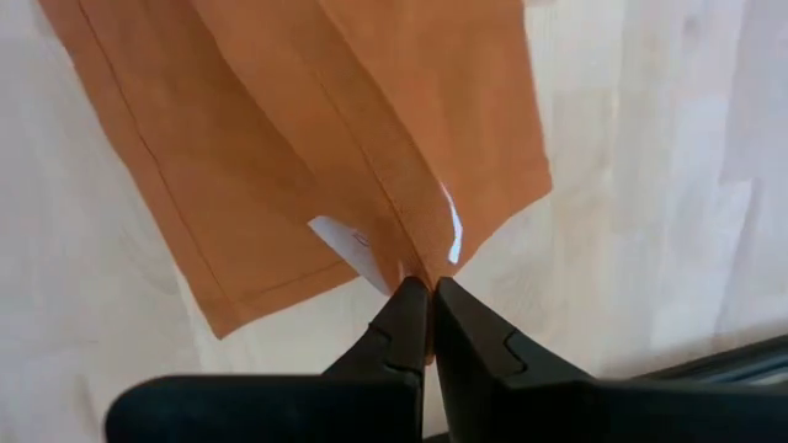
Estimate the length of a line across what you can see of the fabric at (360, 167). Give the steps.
Real size ≈ 23.5 cm
Endpoints: (128, 167), (547, 167)
Apparent size = 547 − 128 = 419 px
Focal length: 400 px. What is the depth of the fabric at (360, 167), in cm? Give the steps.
Distance = focal length × real size ÷ apparent size = 400 × 23.5 ÷ 419 = 22.4 cm
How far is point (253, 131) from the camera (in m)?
0.20
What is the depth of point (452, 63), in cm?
22.1
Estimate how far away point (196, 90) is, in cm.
19.3
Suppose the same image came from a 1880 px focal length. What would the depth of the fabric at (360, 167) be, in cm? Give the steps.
Distance = focal length × real size ÷ apparent size = 1880 × 23.5 ÷ 419 = 105.4 cm
